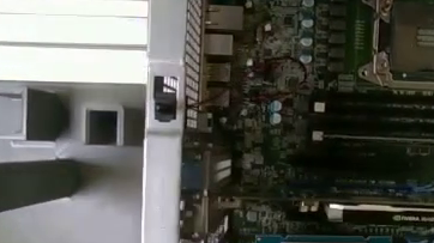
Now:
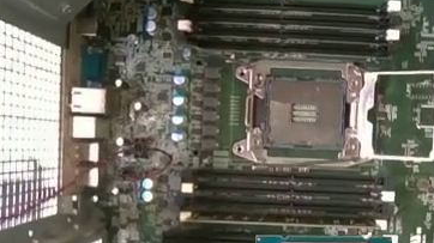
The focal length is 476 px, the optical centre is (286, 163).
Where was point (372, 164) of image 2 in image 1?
out of view
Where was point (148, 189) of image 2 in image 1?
[276, 111]
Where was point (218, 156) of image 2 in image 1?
[343, 80]
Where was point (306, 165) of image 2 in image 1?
[430, 89]
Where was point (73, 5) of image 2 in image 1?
out of view
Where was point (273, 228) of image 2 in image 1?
[398, 148]
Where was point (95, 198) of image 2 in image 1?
[224, 119]
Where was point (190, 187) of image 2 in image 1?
[322, 106]
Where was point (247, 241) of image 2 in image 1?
[370, 165]
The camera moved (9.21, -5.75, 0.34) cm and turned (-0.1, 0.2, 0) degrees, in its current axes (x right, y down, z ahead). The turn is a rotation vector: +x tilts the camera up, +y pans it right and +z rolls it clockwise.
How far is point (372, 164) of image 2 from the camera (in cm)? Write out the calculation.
In image 1: out of view, so can't triangulate
Depth by eye: about 35.3 cm
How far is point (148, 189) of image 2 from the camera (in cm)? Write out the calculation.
In image 1: (276, 111)
Lens distortion: small
Corrected for the turn = (276, 111) rotated by (0.1, -0.2, 0) degrees = (274, 110)
Disparity in x = 274 - 148 = 126 px
Pixels from centre = 274 - 286 = -12 px
Depth = (focal length * move right - pixels from centre * move ahead) / disparity = (476 * 9.21 - (-12) * 0.34) / 126 = (4383.96 - (-4.08)) / 126 = 4388.04 / 126 = 34.8 cm
